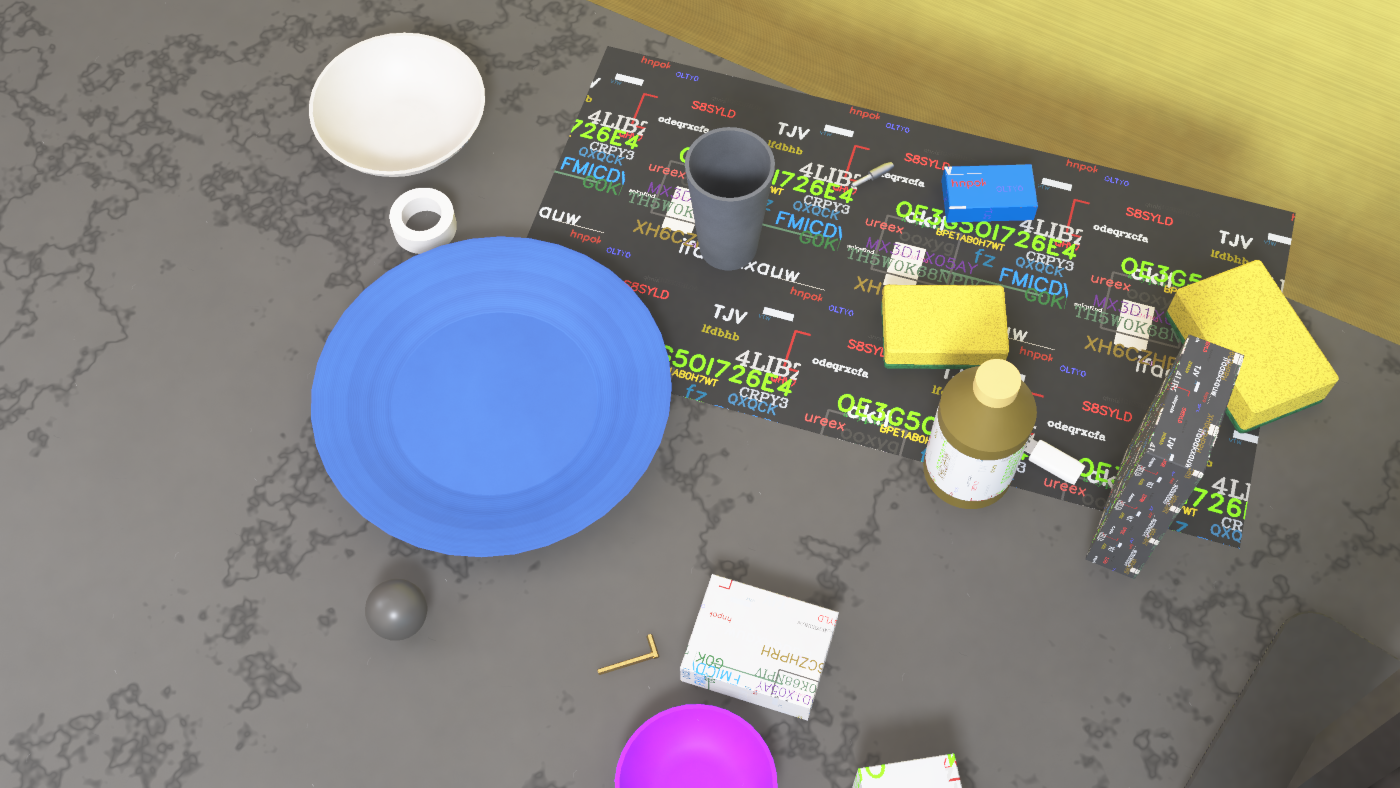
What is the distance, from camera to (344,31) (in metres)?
1.384

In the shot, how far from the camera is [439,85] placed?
1344 millimetres

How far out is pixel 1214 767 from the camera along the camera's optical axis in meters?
1.081

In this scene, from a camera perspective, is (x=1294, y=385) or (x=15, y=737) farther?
(x=1294, y=385)

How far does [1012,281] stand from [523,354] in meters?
0.386

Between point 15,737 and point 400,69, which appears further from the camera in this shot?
point 400,69

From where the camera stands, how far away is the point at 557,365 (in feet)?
4.034

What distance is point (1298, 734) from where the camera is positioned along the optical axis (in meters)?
1.091

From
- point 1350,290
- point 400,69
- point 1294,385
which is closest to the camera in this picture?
point 1294,385

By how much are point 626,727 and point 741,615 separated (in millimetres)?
110

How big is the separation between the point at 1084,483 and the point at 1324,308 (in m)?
0.772

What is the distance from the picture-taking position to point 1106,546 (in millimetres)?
1127

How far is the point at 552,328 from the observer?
1.244 meters

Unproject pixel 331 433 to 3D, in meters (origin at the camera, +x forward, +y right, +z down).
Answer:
(1.186, -0.271, 0.029)

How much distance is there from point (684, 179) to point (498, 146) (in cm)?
15.7

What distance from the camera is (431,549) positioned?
1139mm

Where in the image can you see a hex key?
(634, 660)

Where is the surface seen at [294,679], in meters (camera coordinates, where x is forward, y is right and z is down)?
(1.122, -0.282, 0.199)

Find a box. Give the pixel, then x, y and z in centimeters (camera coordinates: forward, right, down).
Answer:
(1165, 456), at (99.6, 28.8, 3.9)
